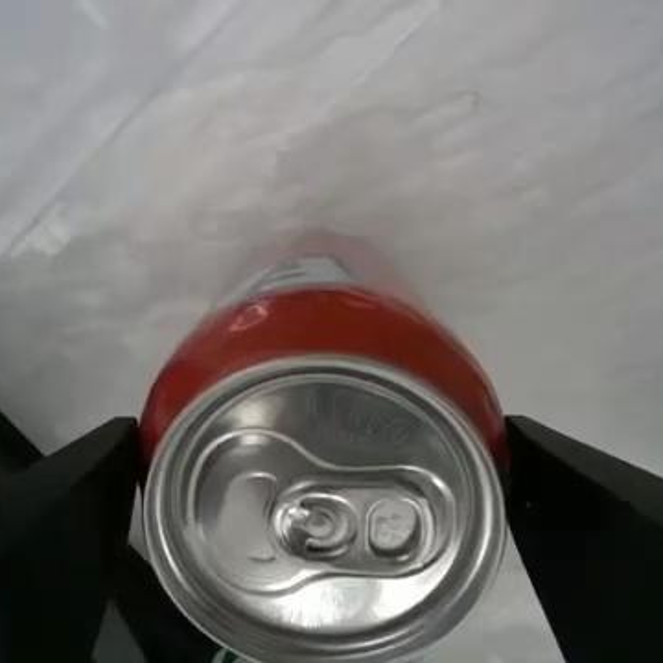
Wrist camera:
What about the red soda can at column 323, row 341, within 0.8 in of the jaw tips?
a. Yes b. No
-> b
